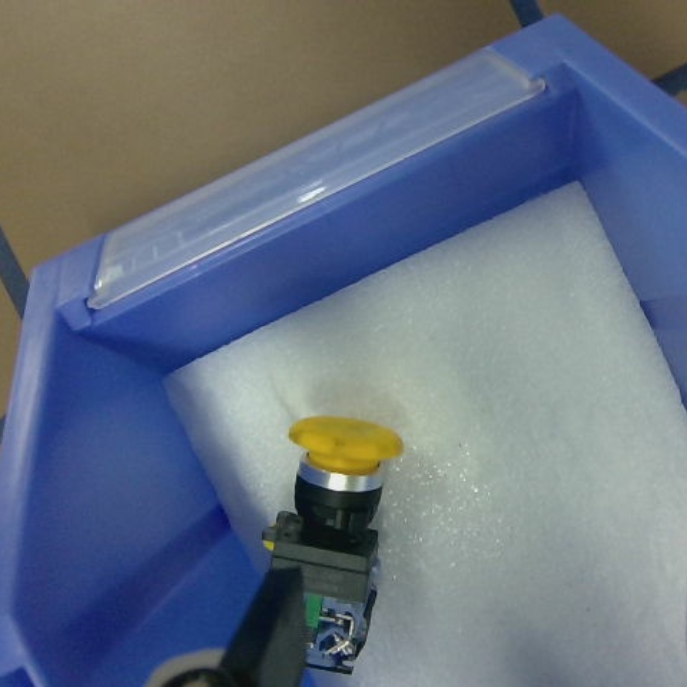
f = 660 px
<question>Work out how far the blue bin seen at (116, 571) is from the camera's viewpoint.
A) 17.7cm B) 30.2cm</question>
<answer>A</answer>
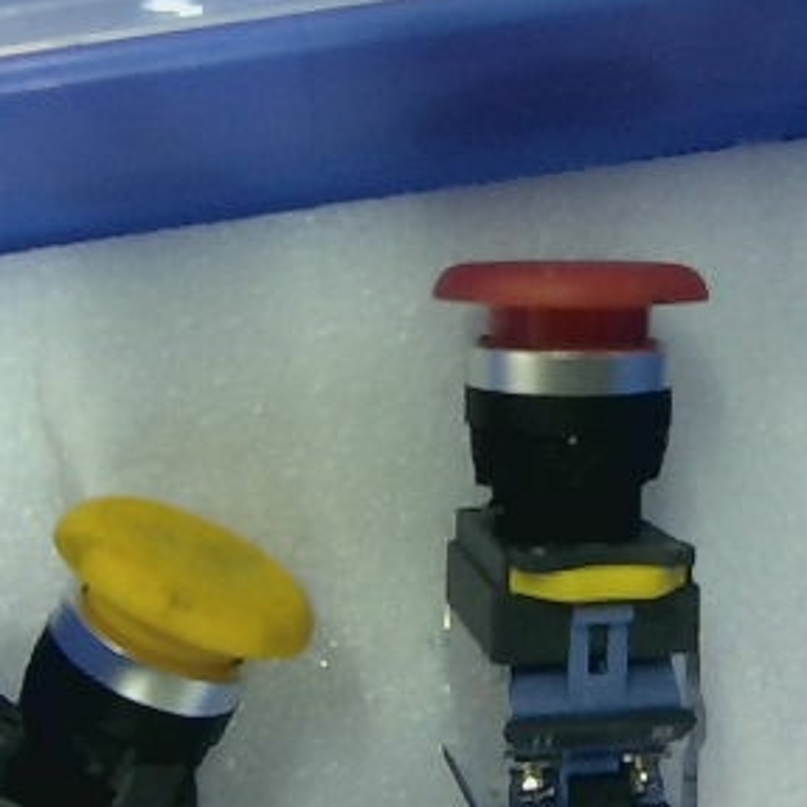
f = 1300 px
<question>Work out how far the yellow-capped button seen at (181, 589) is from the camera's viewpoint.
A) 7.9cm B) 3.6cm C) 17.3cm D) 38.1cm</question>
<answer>C</answer>
